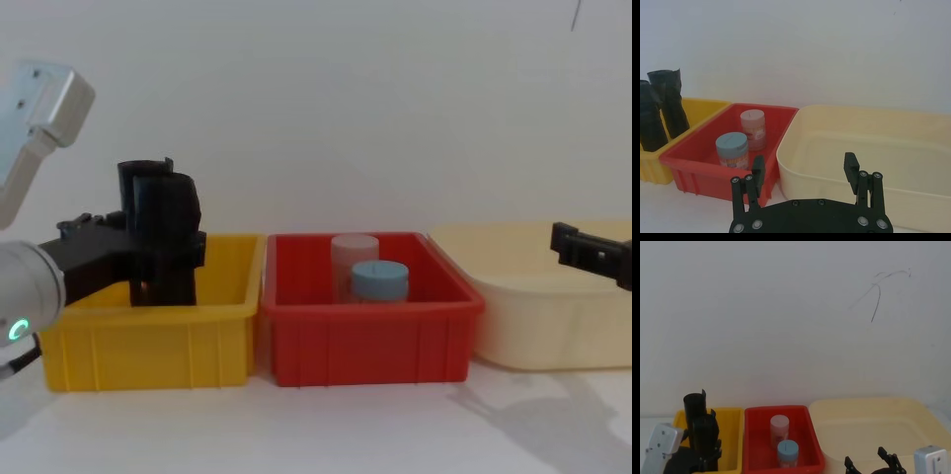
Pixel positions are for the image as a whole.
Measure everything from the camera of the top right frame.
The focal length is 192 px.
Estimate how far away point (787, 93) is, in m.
0.533
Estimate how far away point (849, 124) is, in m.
0.465
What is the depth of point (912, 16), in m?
0.383
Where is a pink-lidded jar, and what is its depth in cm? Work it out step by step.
Position in the image: (753, 128)
Edges: (751, 109), (756, 150)
Apparent size = √((756 − 751)² + (150 − 109)²) = 41 px
Real size ≈ 8.9 cm
Depth = focal length × real size / apparent size = 192 × 8.9 / 41 = 41.7 cm
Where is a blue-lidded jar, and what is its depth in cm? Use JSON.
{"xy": [733, 150], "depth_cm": 29.7}
